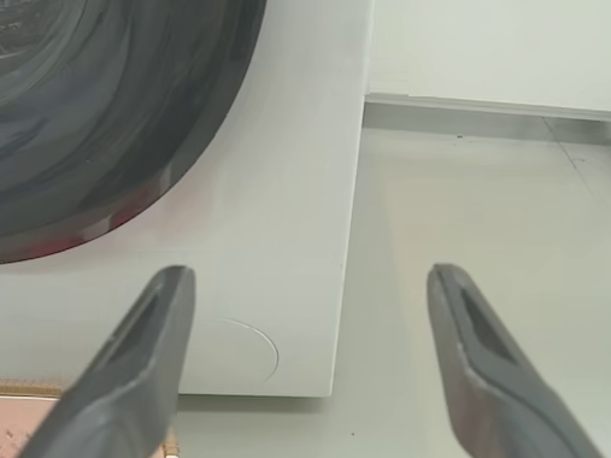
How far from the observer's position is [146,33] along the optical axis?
1.118 ft

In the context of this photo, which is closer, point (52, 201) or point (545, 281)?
point (52, 201)

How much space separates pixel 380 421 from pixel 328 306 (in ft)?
0.494

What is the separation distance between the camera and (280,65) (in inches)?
14.70

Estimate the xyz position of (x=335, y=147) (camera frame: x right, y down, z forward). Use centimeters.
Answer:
(2.0, -5.5, 40.5)

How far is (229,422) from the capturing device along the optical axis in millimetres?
556

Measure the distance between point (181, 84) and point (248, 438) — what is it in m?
0.339

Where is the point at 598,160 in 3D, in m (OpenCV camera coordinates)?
(0.518, -0.121, 1.032)

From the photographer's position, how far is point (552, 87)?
3.223 feet

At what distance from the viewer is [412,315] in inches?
27.06

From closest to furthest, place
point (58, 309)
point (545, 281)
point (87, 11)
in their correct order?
point (87, 11) → point (58, 309) → point (545, 281)

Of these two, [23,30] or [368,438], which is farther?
[368,438]

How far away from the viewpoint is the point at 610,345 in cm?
64.6

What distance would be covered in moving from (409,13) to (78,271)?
0.675 meters

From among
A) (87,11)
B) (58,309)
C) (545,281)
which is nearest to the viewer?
(87,11)

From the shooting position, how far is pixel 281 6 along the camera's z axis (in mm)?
356

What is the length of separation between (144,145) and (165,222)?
8.5 cm

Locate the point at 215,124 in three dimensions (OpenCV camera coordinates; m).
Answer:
(-0.053, -0.061, 0.354)

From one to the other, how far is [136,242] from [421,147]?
0.723 meters

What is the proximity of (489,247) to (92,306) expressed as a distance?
1.759 ft

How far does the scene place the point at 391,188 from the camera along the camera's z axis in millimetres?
940

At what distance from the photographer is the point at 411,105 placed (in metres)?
1.100

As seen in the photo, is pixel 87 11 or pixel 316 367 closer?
pixel 87 11
